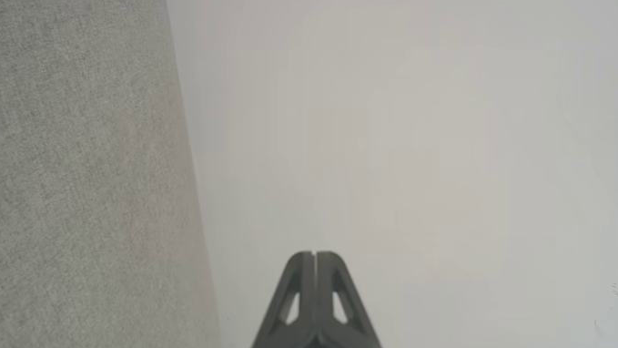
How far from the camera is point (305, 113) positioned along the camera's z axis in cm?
62.6

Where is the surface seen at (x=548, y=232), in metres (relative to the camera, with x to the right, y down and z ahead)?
(0.334, 0.083, 0.610)

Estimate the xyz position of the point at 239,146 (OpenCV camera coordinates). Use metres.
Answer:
(-0.102, -0.040, 0.670)

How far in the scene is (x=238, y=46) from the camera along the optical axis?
609 millimetres

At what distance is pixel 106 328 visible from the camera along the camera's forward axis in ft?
0.855

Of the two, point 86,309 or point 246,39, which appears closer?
point 86,309

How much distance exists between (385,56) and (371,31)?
1.39 inches

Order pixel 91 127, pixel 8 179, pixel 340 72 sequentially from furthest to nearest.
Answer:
pixel 340 72 → pixel 91 127 → pixel 8 179

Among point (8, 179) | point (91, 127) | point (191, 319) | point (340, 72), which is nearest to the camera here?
point (8, 179)

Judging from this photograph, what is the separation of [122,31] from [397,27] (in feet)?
1.175

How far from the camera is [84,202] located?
244 millimetres

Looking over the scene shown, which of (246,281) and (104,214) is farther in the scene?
(246,281)

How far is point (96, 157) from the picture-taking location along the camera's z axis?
0.852ft

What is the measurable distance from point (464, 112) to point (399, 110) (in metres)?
0.084

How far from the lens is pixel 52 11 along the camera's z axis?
0.744 ft

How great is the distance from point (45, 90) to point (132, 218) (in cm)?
10.7

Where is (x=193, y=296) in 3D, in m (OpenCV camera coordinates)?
(-0.109, 0.117, 0.424)

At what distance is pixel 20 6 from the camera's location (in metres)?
0.203

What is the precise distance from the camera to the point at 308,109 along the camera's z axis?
625mm

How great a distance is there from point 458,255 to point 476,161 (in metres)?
0.157

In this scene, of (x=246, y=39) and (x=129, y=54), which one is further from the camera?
(x=246, y=39)

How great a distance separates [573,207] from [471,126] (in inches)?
7.08

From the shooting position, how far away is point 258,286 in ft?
2.546
